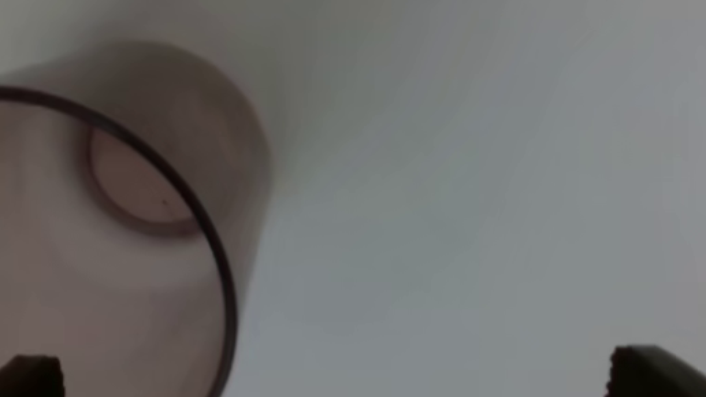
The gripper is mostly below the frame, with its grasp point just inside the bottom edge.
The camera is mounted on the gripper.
please estimate depth for the translucent mauve cup seen at <64, 207>
(Unit: inches) Round it. about 9 inches
L/R offset to the translucent mauve cup seen at <64, 207> from the tips in inches? Round it. left: 3 inches
